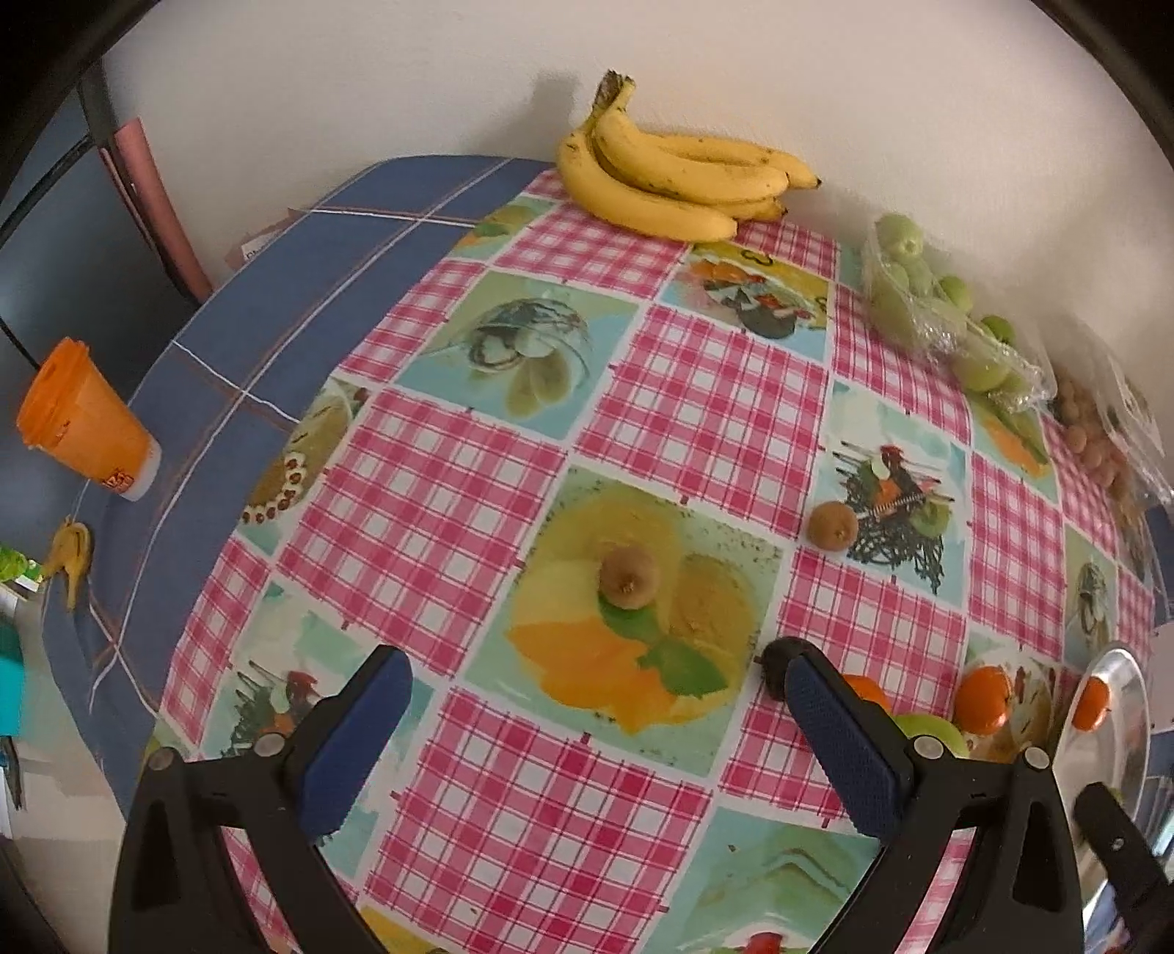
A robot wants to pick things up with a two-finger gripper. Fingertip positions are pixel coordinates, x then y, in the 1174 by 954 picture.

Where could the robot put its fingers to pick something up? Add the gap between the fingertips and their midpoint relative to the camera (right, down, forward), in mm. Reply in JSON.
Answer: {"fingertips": [[575, 569], [678, 600]], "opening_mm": 46, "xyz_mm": [14, 30, 192]}

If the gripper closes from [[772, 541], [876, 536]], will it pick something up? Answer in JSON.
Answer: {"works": true}

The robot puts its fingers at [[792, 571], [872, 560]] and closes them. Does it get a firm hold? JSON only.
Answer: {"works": false, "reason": "slips"}

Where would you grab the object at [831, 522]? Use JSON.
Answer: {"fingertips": [[798, 495], [853, 569]]}

